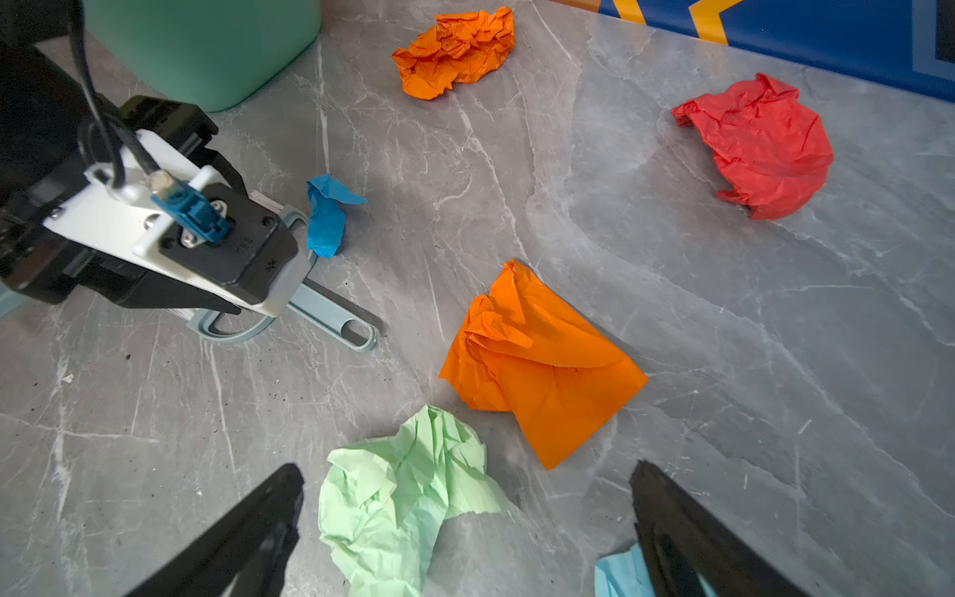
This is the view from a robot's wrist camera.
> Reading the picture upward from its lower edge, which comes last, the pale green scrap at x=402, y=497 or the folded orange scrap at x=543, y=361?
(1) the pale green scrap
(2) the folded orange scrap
2
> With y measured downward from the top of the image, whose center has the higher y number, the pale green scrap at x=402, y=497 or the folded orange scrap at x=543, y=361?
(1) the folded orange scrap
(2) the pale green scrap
2
